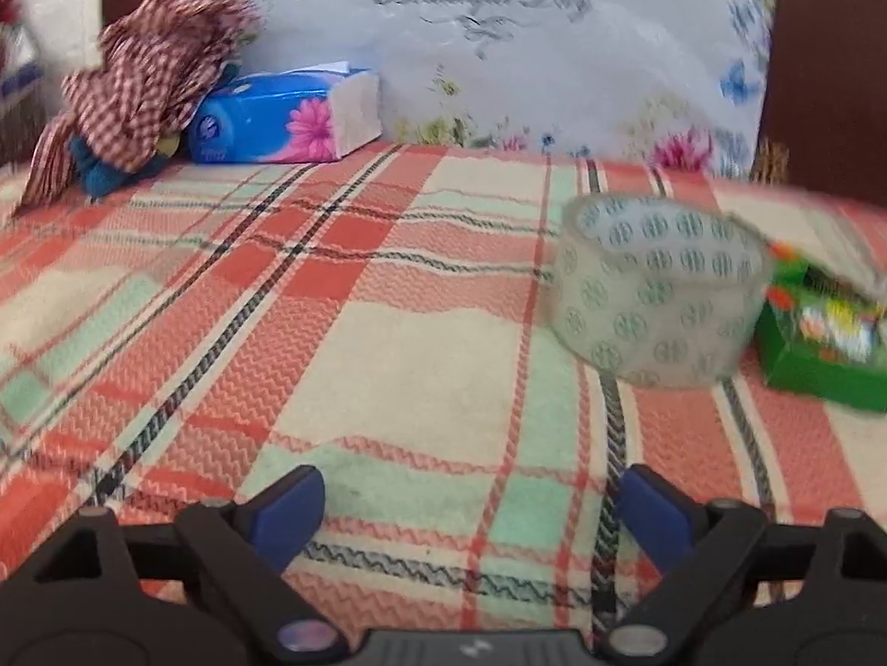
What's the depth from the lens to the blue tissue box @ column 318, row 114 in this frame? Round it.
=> 14 inches
